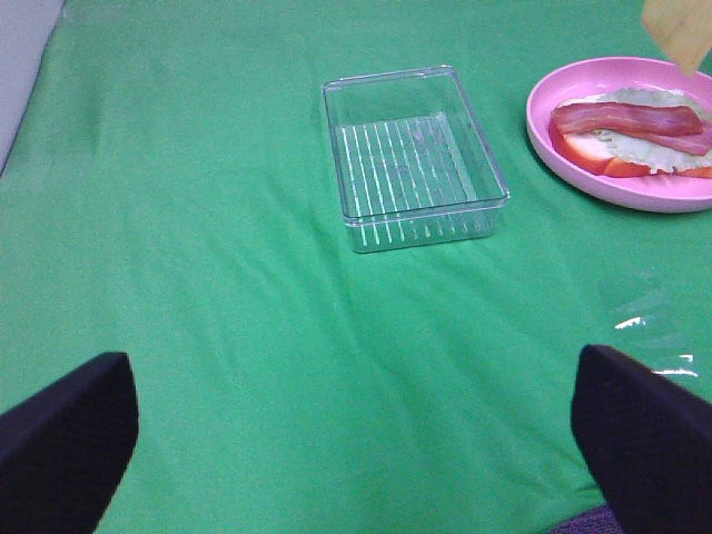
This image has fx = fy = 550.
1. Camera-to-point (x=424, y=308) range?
The camera is 42.2cm from point (x=424, y=308).
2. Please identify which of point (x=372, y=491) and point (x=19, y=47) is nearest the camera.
point (x=372, y=491)
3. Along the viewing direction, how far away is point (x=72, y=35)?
Approximately 71.8cm.
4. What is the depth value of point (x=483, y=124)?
56.2cm or so.
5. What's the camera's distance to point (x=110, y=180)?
Roughly 53.5cm.
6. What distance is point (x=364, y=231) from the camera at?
Estimated at 44.7cm.
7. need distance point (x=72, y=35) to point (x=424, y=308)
Straight line: 60.4cm.
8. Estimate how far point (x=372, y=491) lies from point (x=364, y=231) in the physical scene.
Roughly 19.4cm in a straight line.
